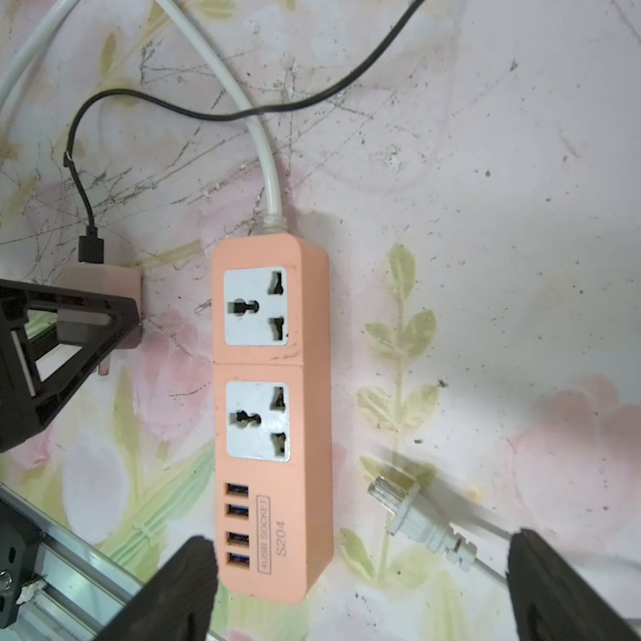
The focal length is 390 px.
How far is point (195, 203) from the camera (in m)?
0.231
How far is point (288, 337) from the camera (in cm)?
17.9
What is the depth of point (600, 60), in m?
0.165
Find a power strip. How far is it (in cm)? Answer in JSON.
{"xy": [271, 269], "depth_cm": 18.1}
